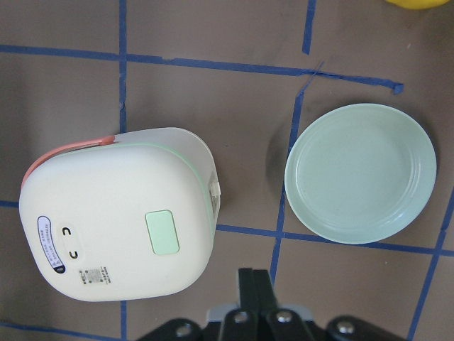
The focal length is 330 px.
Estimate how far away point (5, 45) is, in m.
0.457
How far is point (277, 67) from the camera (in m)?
0.437
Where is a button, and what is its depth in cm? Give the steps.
Location: (159, 220)
Edges: (149, 235), (174, 230)
Apparent size = √((174 − 149)² + (235 − 230)²) = 25 px
True size ≈ 2.5 cm
Distance = focal length × true size / apparent size = 330 × 2.5 / 25 = 33.0 cm
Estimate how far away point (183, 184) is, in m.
0.308
